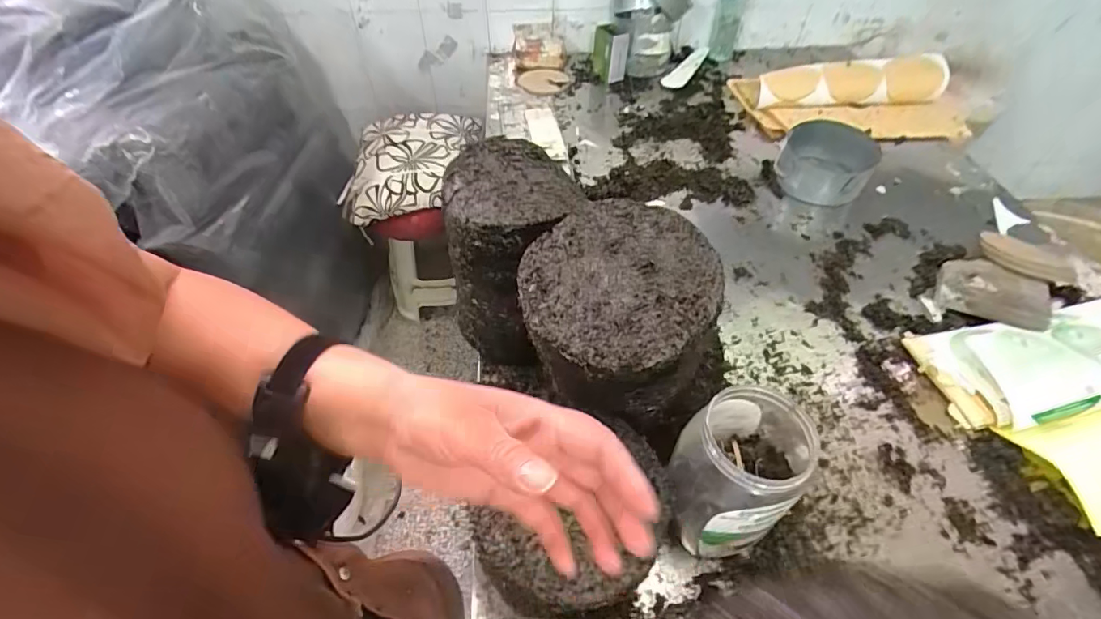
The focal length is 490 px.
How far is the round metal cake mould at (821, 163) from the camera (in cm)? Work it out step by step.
Endpoints: (775, 162), (879, 162)
Real size ≈ 23.1 cm
Size in pixels = 879 - 775 = 104 px
Distance from the camera = focal length * real size / size in pixels = 490 * 23.1 / 104 = 108.8 cm
